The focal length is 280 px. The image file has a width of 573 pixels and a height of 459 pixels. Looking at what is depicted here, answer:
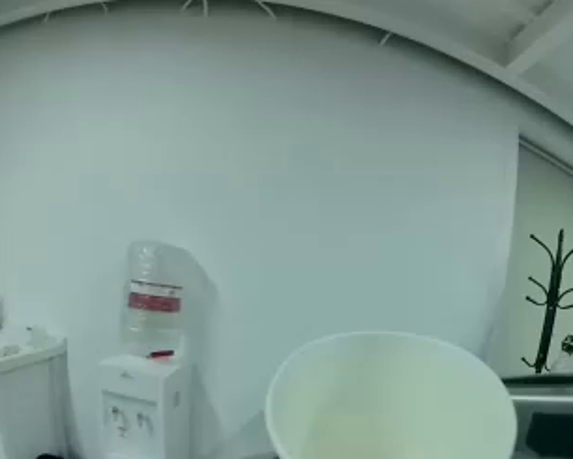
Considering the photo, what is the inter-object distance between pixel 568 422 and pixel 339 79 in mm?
1633

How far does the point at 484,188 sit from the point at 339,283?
0.939 meters

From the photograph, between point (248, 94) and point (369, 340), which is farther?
point (248, 94)

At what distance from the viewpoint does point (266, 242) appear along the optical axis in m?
1.288

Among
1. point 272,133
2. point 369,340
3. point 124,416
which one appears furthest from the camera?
point 272,133

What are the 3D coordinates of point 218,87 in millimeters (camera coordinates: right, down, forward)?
(-351, -698, 1460)

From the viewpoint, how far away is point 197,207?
1.338 meters

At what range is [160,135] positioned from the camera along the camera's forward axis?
55.89 inches

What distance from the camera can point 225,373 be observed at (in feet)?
3.864

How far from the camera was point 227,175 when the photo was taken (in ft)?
4.469

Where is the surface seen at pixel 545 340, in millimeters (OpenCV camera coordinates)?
(1155, 433, 851)

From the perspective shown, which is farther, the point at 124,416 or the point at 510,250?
the point at 510,250

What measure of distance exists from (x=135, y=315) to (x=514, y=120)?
7.050ft

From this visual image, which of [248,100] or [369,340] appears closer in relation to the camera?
[369,340]

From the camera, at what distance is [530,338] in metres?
1.194

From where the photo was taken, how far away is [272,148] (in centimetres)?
137.9

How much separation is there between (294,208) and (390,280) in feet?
1.765

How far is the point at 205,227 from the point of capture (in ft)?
4.319

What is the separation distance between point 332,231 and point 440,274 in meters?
0.565

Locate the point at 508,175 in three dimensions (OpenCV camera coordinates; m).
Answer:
(1.190, -0.393, 1.319)

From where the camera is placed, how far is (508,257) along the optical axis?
1.220m

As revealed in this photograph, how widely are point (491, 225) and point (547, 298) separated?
0.494 m

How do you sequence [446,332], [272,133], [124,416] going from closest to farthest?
[124,416] → [446,332] → [272,133]
